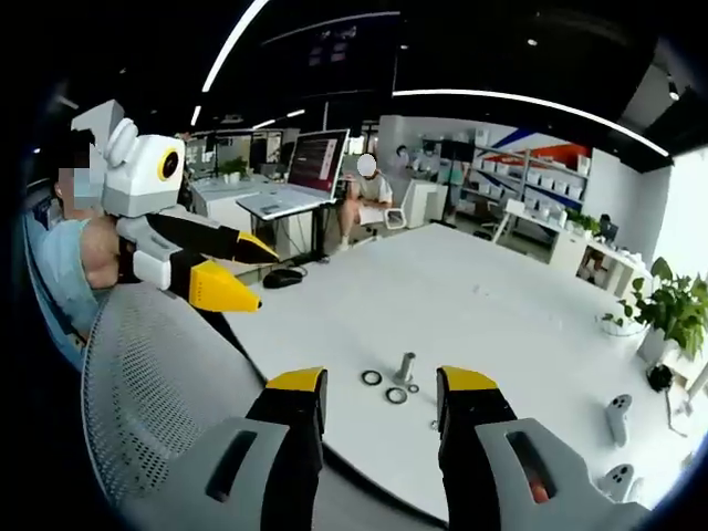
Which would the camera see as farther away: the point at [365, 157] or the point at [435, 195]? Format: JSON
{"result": "point at [435, 195]"}

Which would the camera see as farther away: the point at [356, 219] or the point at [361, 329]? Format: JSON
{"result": "point at [356, 219]"}

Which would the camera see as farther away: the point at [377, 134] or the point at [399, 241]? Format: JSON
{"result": "point at [377, 134]"}

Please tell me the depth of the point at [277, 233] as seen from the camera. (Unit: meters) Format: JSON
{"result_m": 2.38}

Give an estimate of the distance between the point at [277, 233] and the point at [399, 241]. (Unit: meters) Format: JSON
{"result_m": 1.83}

